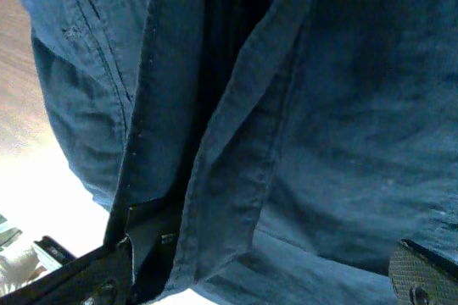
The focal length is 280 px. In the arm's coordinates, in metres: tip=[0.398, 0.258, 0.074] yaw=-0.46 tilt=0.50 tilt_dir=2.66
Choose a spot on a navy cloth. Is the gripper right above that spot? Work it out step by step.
Navy cloth: at (321, 121)
Going straight down, the gripper lands at: (328, 164)
Offset right in the picture: about -0.007 m
Offset up in the picture: about 0.025 m
Picture right, in the arm's axes = (cos(yaw), sin(yaw)) = (cos(-0.46), sin(-0.46)) = (0.896, -0.444)
Picture up, in the arm's axes = (-sin(yaw), cos(yaw)) = (0.444, 0.896)
Move = offset right * picture right + offset up * picture up = -0.007 * (0.896, -0.444) + 0.025 * (0.444, 0.896) = (0.005, 0.026) m
Target = tip + move = (0.398, 0.258) + (0.005, 0.026) = (0.403, 0.284) m
Distance to move = sqrt(0.005^2 + 0.026^2) = 0.026 m
Lined up (within 0.02 m)? 0.026 >= 0.02, so no
